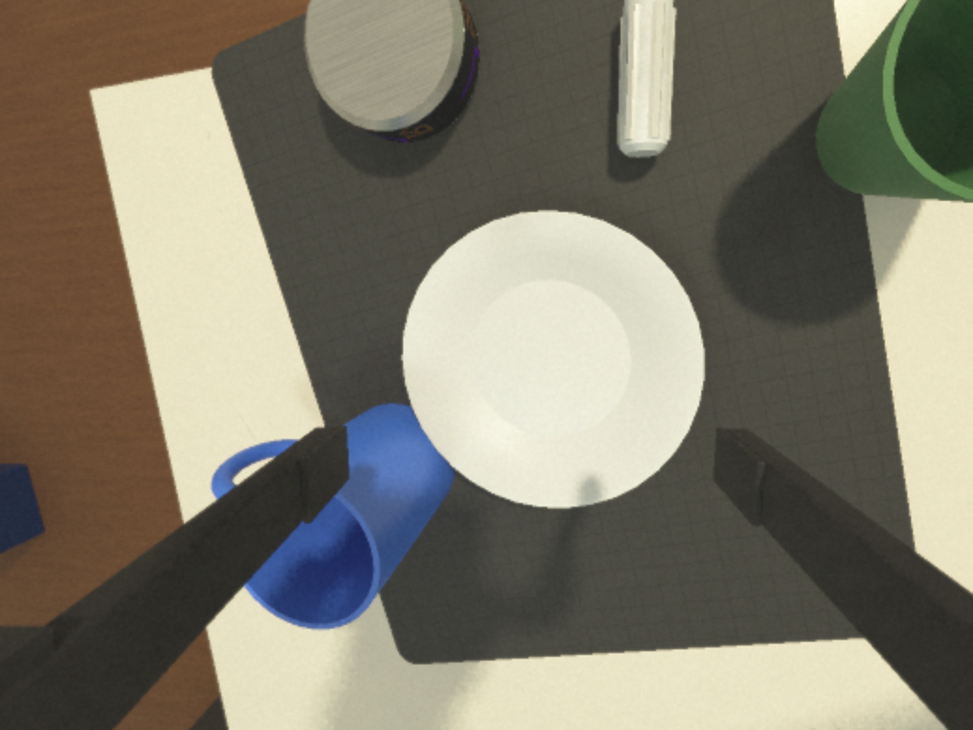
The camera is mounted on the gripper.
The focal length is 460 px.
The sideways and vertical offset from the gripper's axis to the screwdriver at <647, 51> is 54 millimetres right and 153 millimetres up.
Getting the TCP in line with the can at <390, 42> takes 68 millimetres left and 162 millimetres up.
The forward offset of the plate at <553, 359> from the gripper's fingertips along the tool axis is 132 millimetres.
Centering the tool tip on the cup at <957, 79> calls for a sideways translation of 189 millimetres right.
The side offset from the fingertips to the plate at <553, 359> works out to 13 millimetres right.
